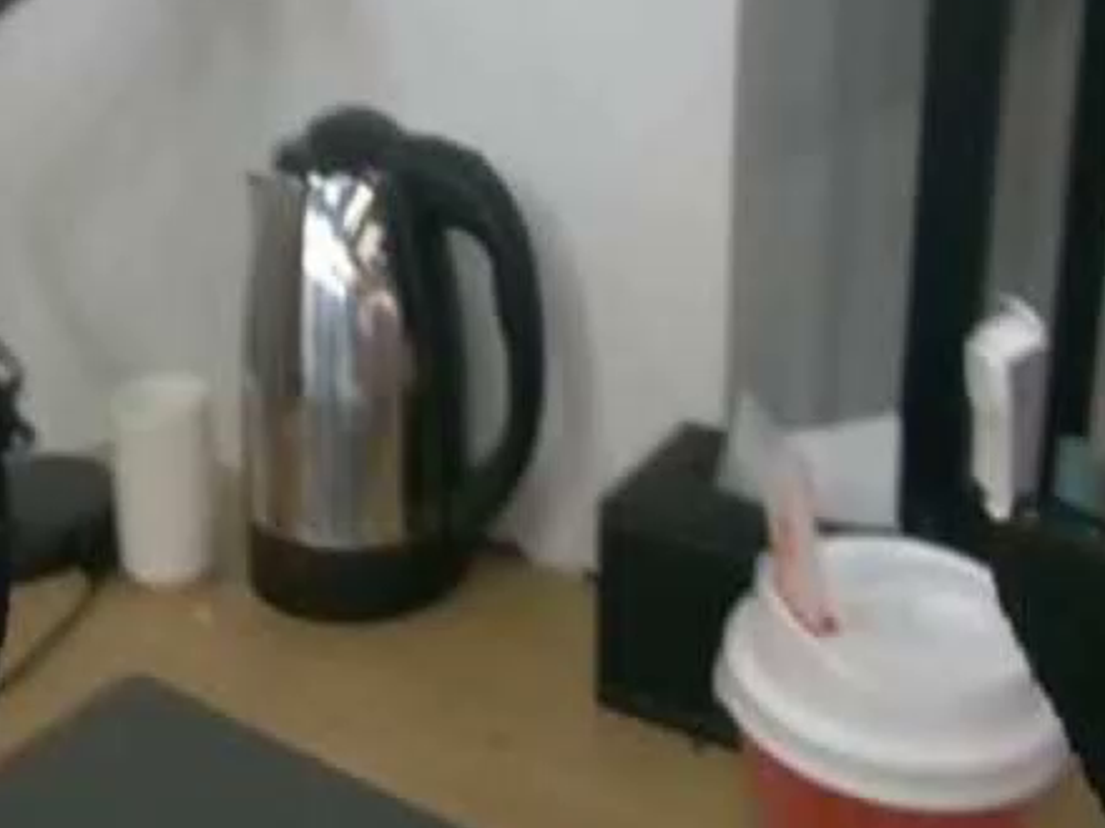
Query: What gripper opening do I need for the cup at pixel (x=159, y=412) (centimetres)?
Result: 6.4 centimetres
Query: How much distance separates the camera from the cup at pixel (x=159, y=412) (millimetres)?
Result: 806 millimetres
